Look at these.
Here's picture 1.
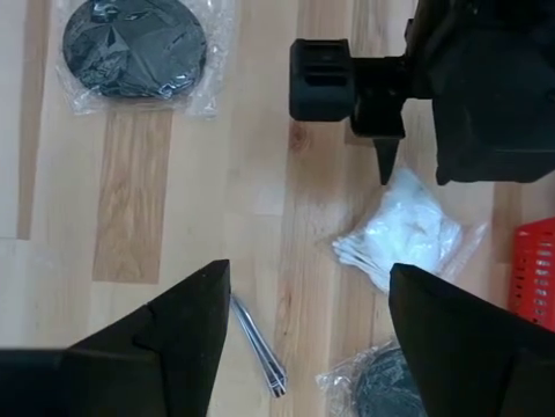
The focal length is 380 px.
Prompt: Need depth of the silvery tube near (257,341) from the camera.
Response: About 27.4 centimeters

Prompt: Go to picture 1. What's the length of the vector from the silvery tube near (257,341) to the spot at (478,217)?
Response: About 20.4 centimeters

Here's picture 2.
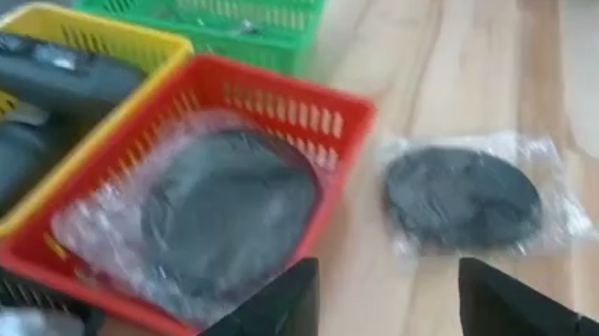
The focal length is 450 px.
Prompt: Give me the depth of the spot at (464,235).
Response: About 24.8 centimeters

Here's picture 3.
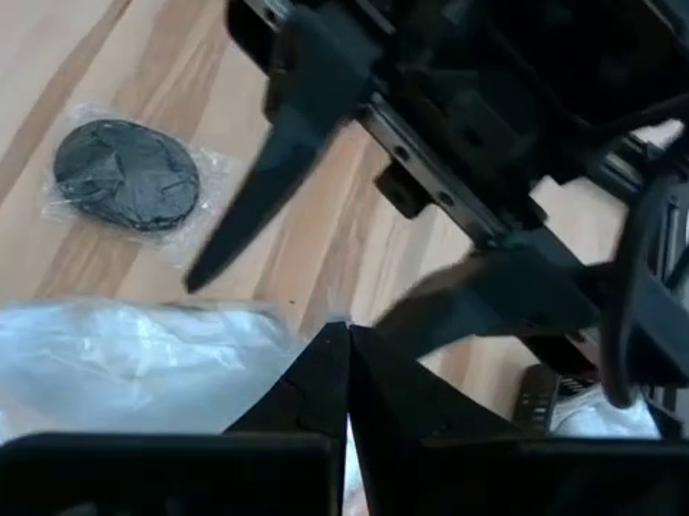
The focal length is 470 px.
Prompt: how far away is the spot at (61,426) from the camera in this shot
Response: About 26.8 centimeters

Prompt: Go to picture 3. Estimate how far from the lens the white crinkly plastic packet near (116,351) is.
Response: About 27.8 centimeters

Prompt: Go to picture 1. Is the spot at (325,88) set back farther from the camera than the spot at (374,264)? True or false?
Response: False

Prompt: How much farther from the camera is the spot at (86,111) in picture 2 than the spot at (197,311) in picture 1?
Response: 19.4 centimeters

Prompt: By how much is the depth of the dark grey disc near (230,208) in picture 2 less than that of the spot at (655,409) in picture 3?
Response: 20.8 centimeters

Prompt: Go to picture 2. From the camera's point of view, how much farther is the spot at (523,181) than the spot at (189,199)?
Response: About 3.9 centimeters

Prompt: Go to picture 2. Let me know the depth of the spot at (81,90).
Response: About 26.5 centimeters

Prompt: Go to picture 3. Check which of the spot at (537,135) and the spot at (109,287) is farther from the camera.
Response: The spot at (109,287)

